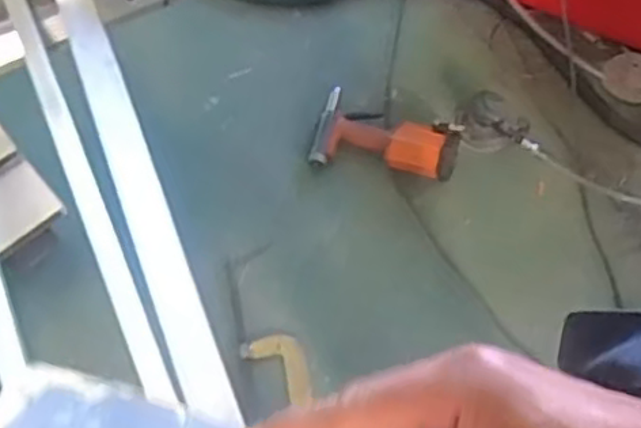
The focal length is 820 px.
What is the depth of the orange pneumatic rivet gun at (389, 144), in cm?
158.7
